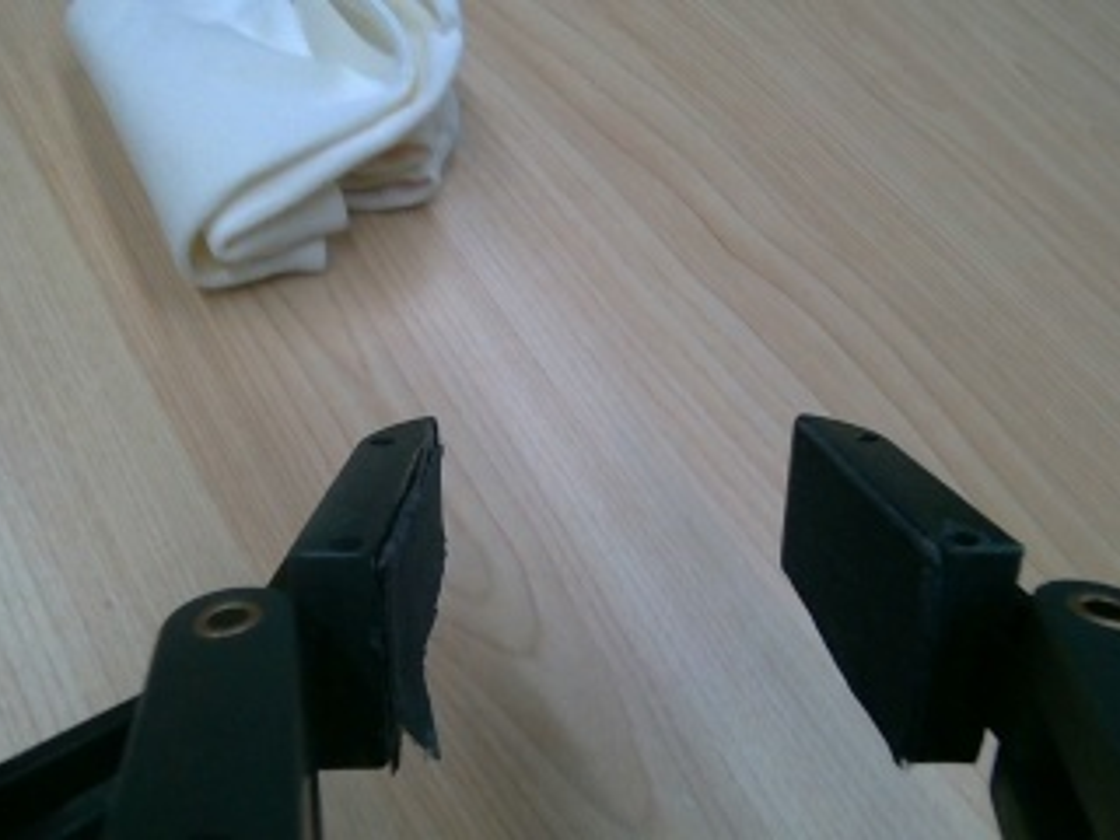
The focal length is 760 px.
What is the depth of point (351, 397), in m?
0.162
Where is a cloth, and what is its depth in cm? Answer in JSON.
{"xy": [267, 96], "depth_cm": 15.7}
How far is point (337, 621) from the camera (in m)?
0.070
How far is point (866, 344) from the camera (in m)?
0.205
